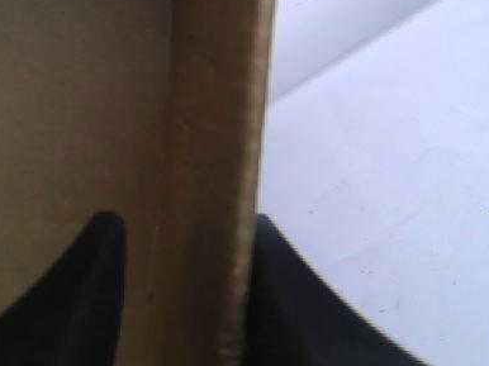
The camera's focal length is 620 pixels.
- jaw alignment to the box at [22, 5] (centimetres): left: 4.5, then up: 3.3
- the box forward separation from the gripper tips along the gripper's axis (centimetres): 7.3
